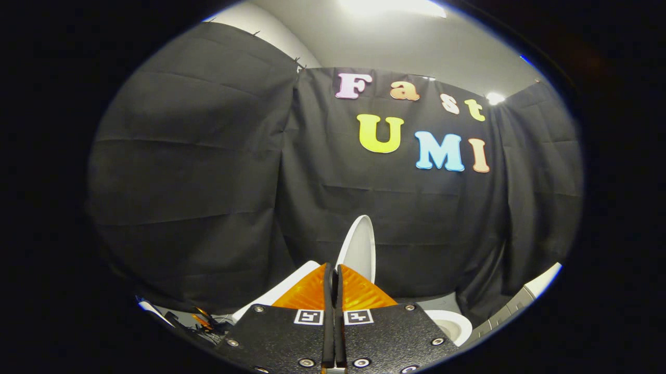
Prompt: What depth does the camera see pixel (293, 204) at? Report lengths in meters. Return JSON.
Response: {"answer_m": 1.049}

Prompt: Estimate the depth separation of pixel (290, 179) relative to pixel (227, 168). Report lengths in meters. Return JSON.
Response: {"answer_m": 0.343}

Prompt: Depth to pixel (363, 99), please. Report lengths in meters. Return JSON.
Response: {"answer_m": 1.099}

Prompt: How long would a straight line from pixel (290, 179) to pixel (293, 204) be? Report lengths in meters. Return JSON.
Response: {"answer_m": 0.183}

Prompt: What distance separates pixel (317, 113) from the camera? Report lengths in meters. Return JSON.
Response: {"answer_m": 1.095}

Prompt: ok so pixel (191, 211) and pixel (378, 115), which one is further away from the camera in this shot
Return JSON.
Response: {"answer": "pixel (378, 115)"}

